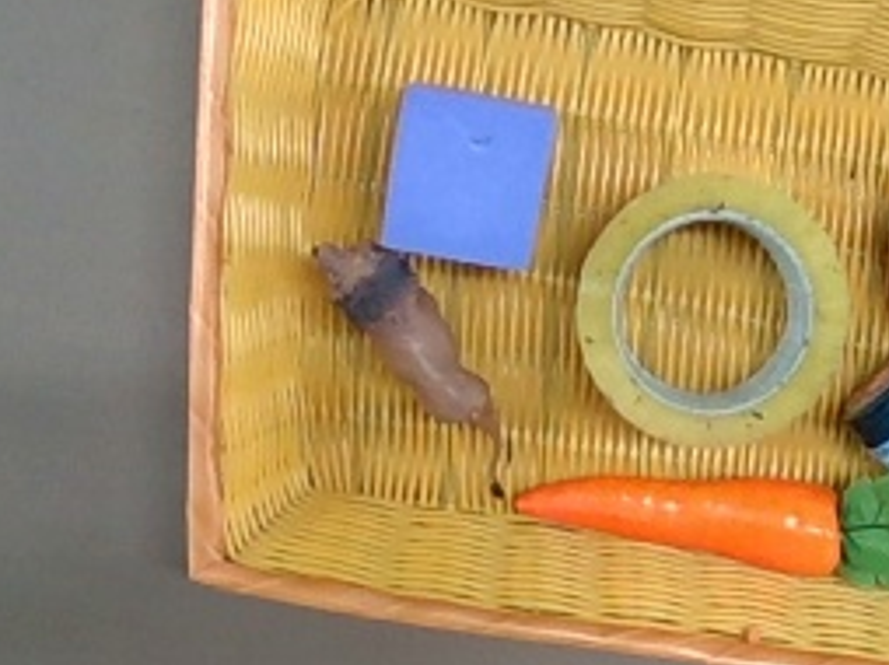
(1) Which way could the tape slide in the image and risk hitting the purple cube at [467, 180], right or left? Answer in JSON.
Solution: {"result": "left"}
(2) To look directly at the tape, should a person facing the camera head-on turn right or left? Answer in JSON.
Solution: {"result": "left"}
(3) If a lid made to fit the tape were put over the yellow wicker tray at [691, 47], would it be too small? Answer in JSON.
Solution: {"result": "yes"}
